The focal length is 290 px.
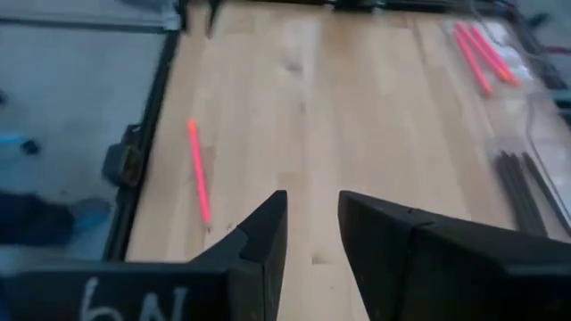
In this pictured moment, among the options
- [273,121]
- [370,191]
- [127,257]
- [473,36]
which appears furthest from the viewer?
[473,36]

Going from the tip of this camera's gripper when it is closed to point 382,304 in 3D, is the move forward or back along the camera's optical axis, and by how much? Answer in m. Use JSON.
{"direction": "back", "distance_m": 0.038}

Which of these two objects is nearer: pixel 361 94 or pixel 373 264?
pixel 373 264

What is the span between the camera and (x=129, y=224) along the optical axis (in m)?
0.388

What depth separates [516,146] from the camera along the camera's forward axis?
1.599ft

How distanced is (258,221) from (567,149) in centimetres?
64.4

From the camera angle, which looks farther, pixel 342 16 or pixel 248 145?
pixel 342 16

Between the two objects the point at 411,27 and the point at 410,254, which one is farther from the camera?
the point at 411,27

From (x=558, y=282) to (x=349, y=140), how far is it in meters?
0.446

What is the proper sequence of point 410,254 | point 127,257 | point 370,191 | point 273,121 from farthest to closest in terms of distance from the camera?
point 273,121, point 370,191, point 127,257, point 410,254

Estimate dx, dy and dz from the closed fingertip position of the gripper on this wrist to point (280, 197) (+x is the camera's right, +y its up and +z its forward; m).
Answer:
(-0.012, 0.005, -0.008)

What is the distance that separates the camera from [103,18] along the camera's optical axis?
1.946 feet

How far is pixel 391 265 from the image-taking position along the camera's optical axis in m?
0.066

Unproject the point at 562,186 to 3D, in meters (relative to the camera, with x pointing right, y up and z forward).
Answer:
(0.443, -0.046, 0.454)

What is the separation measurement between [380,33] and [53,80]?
4.578ft

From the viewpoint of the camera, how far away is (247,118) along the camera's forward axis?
482 millimetres

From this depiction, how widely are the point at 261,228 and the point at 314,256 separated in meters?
0.329

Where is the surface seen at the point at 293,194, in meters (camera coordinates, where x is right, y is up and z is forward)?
(0.012, -0.053, 0.421)

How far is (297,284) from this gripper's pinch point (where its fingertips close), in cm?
29.0

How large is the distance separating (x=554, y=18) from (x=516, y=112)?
0.299 meters

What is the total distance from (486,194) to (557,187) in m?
0.123

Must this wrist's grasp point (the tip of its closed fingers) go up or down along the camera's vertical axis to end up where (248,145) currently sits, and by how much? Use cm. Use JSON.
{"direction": "up", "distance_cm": 3.9}

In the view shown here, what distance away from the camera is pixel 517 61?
1.940ft

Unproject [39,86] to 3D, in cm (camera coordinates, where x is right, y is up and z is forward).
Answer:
(-107.5, 31.2, 123.7)

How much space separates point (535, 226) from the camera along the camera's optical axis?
417mm

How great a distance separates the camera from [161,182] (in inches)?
16.48

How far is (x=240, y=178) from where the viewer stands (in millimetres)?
428
